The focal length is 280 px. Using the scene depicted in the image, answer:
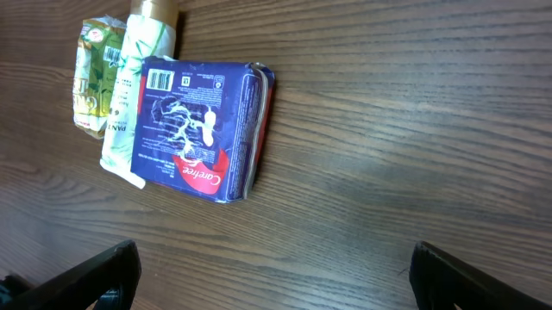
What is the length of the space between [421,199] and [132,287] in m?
0.217

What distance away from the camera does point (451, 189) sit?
0.220 metres

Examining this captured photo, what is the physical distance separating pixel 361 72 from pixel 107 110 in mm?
286

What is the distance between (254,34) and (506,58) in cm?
21.6

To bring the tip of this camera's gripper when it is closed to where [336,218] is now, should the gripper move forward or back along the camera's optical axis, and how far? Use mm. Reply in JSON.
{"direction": "forward", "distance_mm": 162}

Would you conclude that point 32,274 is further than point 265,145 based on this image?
Yes

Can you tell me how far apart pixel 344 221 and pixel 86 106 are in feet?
1.013

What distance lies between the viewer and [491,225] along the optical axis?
210 mm

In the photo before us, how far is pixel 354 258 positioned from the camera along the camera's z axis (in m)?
0.252

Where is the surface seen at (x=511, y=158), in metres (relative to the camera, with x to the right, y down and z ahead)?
(0.176, 0.003, 0.205)

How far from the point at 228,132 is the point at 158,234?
0.194 m

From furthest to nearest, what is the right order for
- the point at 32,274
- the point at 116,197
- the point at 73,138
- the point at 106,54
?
the point at 32,274, the point at 73,138, the point at 116,197, the point at 106,54

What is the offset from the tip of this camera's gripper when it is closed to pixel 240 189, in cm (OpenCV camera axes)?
(-2.9, -0.4, 15.0)

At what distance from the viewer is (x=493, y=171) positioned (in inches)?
8.23

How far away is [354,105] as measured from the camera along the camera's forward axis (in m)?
0.248

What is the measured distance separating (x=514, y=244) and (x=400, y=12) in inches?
7.90

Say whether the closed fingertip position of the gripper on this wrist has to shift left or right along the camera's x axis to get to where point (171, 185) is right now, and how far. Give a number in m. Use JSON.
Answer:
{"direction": "left", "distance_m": 0.096}

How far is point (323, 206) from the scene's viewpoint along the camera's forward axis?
262 mm

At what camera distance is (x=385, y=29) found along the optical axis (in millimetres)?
237

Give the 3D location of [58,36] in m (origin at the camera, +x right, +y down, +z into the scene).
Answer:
(-0.325, -0.177, 0.419)

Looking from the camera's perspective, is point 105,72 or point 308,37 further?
point 105,72

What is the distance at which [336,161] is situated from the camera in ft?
0.839

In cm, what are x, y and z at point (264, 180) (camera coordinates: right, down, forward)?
(-0.9, 2.7, 28.5)

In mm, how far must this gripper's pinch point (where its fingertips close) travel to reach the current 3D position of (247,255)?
215

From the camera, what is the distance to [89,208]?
0.398m

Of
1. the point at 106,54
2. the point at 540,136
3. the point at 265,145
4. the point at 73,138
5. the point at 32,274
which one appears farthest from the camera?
the point at 32,274

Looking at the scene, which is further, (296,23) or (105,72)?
(105,72)
